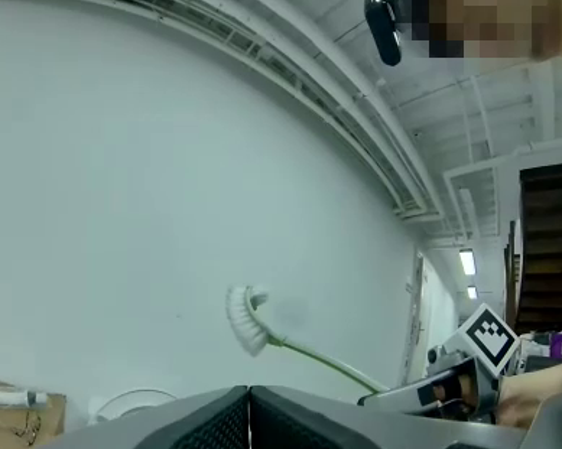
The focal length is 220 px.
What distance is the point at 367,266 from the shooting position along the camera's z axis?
6.114 feet

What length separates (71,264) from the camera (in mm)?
543

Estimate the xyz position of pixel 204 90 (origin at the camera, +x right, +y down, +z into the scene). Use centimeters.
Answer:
(-38.6, -75.8, 112.1)

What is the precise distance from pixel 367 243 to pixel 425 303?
1.941 metres

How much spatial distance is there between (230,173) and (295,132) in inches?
27.05

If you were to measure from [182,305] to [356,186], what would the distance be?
1.726 metres

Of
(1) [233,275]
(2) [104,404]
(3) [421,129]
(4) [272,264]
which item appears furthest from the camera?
(3) [421,129]

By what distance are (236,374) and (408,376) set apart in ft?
8.931

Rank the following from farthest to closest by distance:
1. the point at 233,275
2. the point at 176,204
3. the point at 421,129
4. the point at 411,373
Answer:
the point at 411,373, the point at 421,129, the point at 233,275, the point at 176,204

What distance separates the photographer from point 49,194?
1.796 ft

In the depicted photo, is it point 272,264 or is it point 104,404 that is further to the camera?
point 272,264

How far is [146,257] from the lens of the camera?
2.402 feet

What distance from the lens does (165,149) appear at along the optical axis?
2.937ft

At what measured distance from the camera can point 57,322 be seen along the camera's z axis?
0.449 meters

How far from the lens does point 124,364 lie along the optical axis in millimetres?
554

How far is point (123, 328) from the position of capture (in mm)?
597

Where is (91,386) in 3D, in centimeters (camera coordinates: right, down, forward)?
(-66.8, 54.1, 44.7)

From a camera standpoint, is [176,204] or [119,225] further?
[176,204]

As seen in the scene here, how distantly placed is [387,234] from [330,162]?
1.099 meters

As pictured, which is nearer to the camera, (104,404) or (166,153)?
(104,404)

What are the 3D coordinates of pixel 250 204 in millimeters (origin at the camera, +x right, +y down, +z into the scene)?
(-153, -107, 1134)

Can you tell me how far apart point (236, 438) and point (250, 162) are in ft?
4.031

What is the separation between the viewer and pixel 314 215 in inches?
57.78
